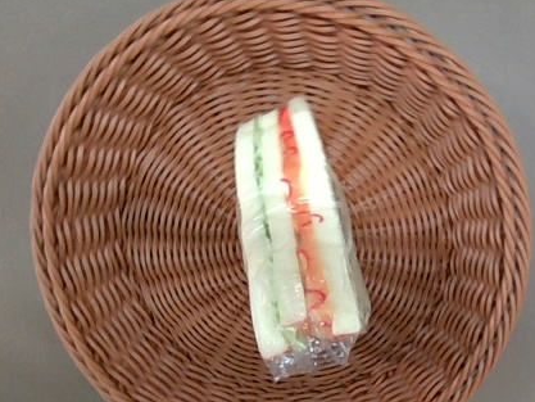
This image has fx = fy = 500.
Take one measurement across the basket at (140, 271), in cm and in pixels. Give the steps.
Actual span ≈ 28.7 cm
Edge pixels: (32, 205), (528, 250)
Span in pixels = √((528 − 32)² + (250 − 205)²) = 498 px
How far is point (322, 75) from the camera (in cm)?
30.5
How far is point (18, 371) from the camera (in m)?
0.373
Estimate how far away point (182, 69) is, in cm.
29.3
